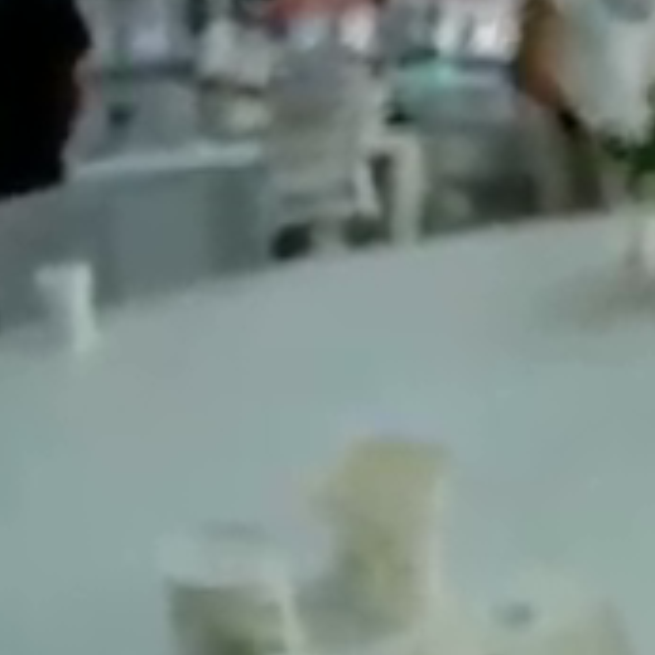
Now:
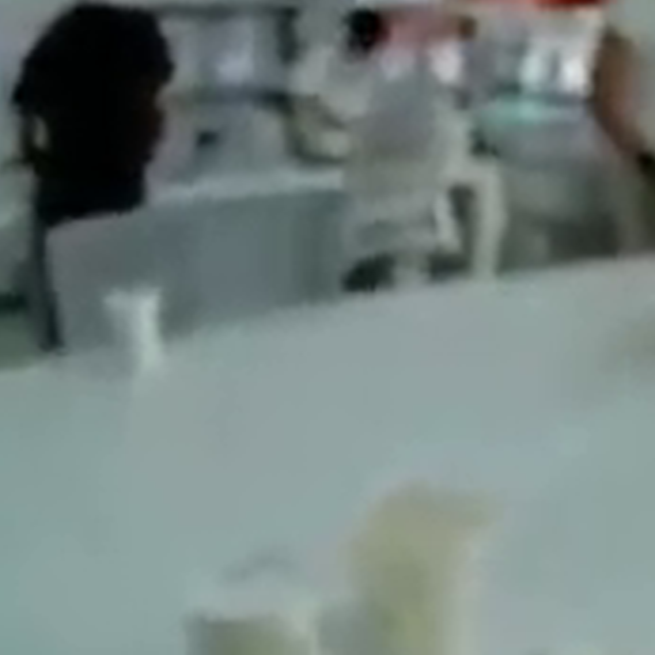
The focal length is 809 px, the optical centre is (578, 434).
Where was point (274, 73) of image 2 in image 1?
[187, 48]
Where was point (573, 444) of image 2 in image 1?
[517, 401]
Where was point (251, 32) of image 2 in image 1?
[165, 6]
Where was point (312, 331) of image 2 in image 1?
[248, 297]
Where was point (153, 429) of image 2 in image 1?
[93, 407]
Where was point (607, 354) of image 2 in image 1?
[542, 312]
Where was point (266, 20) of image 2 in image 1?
out of view
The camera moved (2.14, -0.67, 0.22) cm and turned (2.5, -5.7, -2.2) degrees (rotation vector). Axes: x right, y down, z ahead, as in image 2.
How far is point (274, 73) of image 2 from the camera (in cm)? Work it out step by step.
Same point in image 1: (187, 48)
Lens distortion: too large to triangulate
Estimated depth ≈ 439.8 cm
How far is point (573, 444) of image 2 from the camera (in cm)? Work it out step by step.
Same point in image 1: (517, 401)
Lens distortion: small
Without the rotation = (517, 401) rotated by (-2.5, 5.7, 2.2) degrees = (598, 436)
Parallax in x = 598 - 573 = 25 px
Pixels from centre = 598 - 578 = 20 px
Depth = (focal length × move right - pixels from centre × move ahead) / parallax = (809 × 2.14 - 20 × 0.22) / 25 = (1731.26 - 4.4) / 25 = 1726.86 / 25 = 69.1 cm
